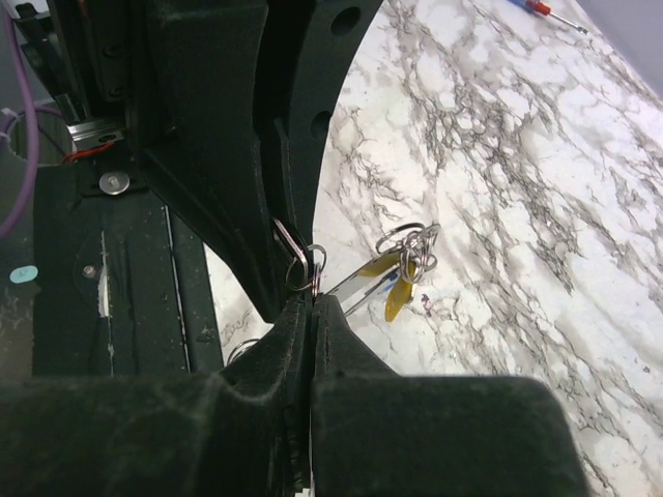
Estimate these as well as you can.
Estimate the camera's range to point (x=480, y=63). 60.8 centimetres
Roughly how far is point (x=211, y=24) from point (x=478, y=321) in the actual scene? 40.1 centimetres
distance camera point (x=218, y=332) 38.3 centimetres
Please tell me the depth of point (x=211, y=24) as seen from the camera. 7.5 centimetres
Where along the depth axis is point (x=478, y=321), counting from the camera? 41.9 centimetres
the depth at point (x=627, y=66)? 65.6 centimetres
